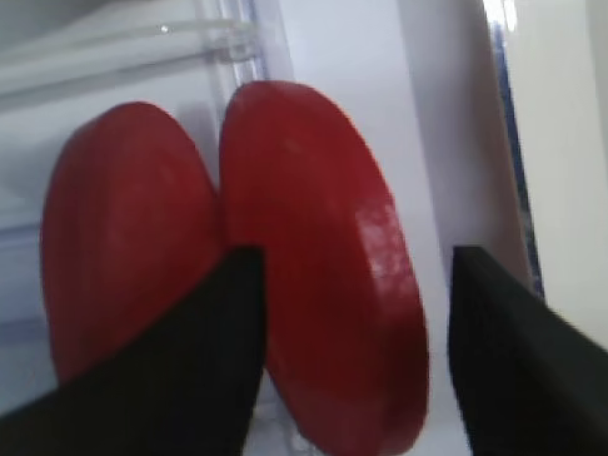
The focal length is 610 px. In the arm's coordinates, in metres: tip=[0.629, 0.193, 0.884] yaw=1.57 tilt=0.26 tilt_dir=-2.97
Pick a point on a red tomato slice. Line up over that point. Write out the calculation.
Red tomato slice: at (307, 196)
Spot straight below the gripper: (362, 290)
Error right in the picture ~ -0.009 m
Error up in the picture ~ 0.020 m
Picture right, in the arm's axes = (cos(yaw), sin(yaw)) = (cos(1.57), sin(1.57)) = (0.001, 1.000)
Picture up, in the arm's axes = (-sin(yaw), cos(yaw)) = (-1.000, 0.001)
Move = error right * picture right + error up * picture up = -0.009 * (0.001, 1.000) + 0.020 * (-1.000, 0.001) = (-0.020, -0.009) m
Target = tip + move = (0.629, 0.193) + (-0.020, -0.009) = (0.609, 0.184) m
Length of the move = sqrt((-0.020)**2 + (-0.009)**2) = 0.022 m
Lined up before the move (within 0.02 m)? 0.022 >= 0.02, so no
